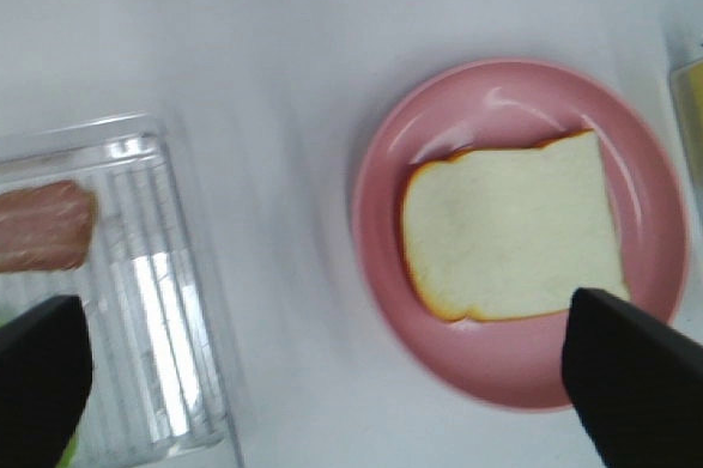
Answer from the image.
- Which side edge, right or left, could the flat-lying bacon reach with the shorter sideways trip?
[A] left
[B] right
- A
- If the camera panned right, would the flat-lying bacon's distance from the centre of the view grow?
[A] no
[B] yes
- B
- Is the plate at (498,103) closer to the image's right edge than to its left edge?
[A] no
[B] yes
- B
